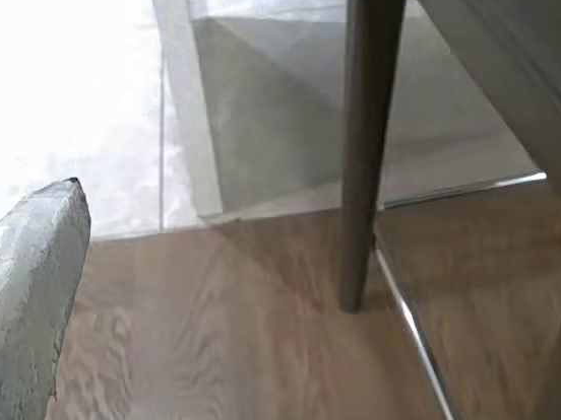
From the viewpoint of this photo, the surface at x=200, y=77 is 84.8 centimeters away.
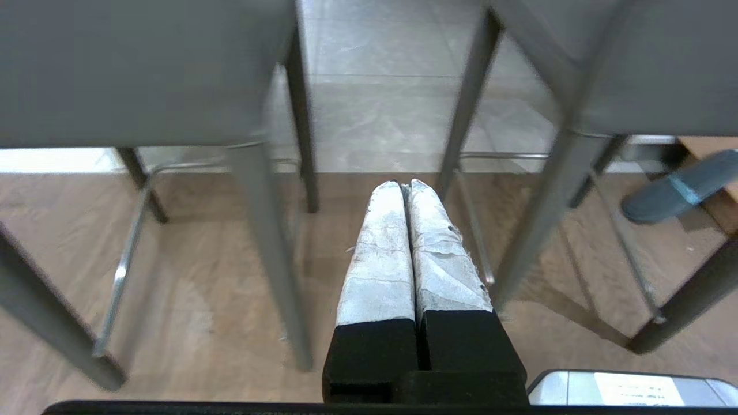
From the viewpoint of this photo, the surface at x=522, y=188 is 107.3 centimeters away.
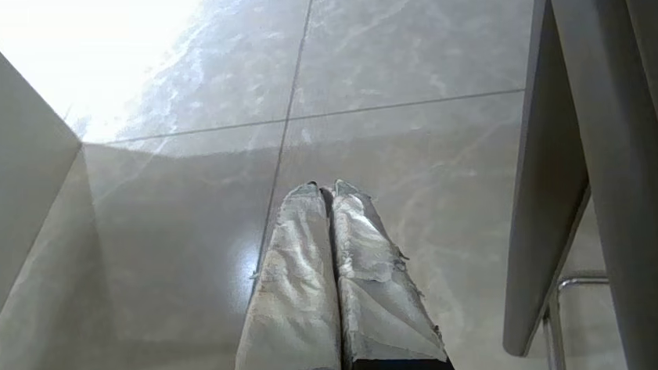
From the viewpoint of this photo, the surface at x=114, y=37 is 118.2 centimeters away.
